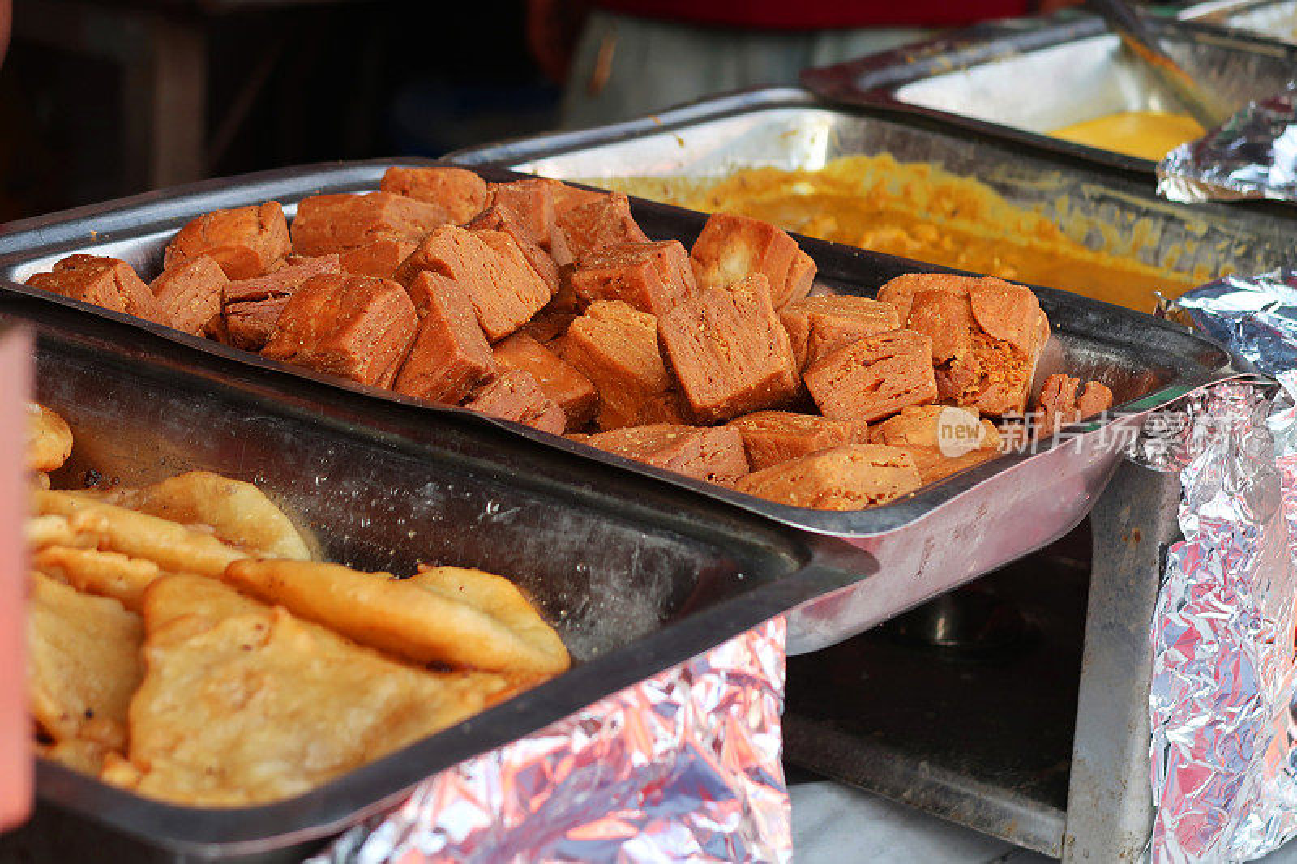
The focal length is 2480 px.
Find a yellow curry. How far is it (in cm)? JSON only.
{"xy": [921, 222], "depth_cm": 130.9}
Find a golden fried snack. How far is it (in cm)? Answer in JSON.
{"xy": [271, 704], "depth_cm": 72.8}
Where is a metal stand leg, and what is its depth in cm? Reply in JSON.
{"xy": [1117, 668], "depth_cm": 95.0}
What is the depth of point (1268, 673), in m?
0.97
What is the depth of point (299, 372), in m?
0.88
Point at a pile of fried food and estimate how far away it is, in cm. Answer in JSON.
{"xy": [612, 329], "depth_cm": 94.6}
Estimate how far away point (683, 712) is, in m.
0.74
